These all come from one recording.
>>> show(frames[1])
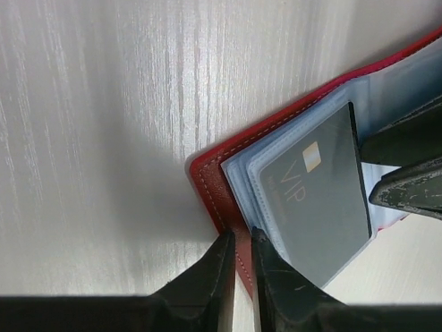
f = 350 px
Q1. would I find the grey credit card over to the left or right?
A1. right

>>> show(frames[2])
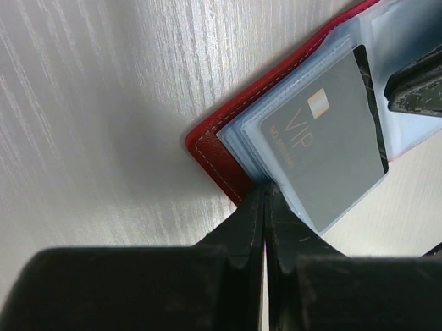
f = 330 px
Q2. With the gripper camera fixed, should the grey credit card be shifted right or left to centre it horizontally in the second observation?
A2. left

